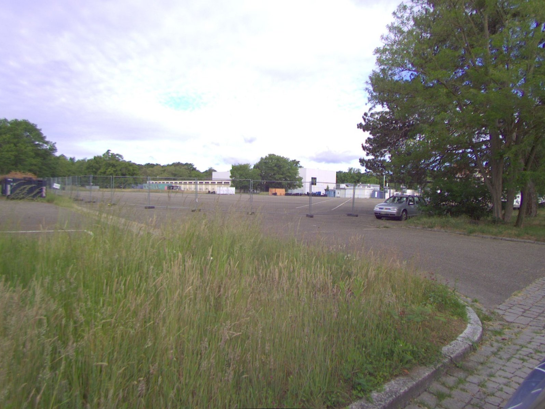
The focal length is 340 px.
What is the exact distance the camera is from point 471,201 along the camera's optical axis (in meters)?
15.8

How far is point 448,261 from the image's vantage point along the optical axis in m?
7.60

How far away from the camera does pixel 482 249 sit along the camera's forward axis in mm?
9419

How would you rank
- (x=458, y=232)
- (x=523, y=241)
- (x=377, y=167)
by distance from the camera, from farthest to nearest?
(x=377, y=167) → (x=458, y=232) → (x=523, y=241)

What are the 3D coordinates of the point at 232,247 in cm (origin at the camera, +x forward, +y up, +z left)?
(518, -64, 61)

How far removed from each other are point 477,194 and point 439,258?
10029 mm

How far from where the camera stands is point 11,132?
6303cm

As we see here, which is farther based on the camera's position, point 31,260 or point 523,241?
point 523,241

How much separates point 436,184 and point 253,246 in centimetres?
1348

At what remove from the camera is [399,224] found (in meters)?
16.5

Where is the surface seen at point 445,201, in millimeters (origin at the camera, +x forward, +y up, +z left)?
(18219, 176, -9372)

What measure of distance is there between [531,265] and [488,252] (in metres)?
1.40

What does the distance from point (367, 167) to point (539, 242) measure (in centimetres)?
1416

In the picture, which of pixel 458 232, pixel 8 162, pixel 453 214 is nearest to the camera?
pixel 458 232

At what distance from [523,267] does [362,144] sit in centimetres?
1999

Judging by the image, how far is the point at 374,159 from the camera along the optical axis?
23.4 metres

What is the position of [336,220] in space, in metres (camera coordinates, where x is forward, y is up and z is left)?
(17.68, -0.79, -3.36)

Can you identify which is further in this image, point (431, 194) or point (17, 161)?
point (17, 161)

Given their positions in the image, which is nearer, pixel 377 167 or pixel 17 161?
pixel 377 167

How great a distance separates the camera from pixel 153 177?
848 inches

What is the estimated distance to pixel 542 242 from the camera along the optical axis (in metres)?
11.8

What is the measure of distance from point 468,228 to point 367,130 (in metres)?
12.0

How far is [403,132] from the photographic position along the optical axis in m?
24.6
